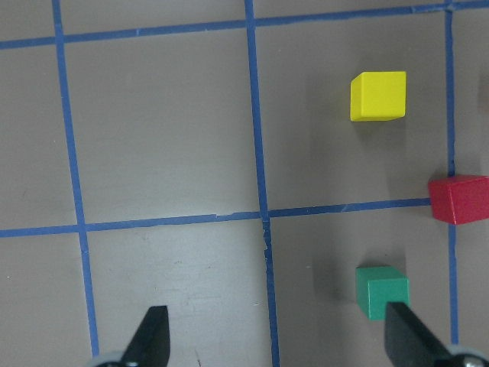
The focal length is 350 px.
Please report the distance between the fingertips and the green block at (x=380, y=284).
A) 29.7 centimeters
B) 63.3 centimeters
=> A
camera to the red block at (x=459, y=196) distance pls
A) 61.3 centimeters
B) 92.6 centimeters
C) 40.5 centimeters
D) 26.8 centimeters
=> C
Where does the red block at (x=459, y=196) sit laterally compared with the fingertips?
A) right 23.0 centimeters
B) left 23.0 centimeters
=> A
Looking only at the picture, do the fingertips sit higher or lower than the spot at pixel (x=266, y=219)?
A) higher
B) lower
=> B
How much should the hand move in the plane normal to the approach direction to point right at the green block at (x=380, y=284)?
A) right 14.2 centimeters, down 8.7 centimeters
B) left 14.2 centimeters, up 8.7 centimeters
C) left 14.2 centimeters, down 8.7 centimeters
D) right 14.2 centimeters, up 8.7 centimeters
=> A
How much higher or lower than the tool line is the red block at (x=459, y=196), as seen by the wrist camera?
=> up 1.6 centimeters
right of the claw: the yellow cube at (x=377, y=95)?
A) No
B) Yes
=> B
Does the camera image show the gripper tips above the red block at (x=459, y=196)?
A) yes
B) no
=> B
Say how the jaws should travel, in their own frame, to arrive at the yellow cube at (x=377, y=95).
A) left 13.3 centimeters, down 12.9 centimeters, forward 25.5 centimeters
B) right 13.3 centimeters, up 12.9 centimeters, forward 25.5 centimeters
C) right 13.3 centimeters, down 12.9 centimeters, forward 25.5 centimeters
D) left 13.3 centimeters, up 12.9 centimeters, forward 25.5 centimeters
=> B
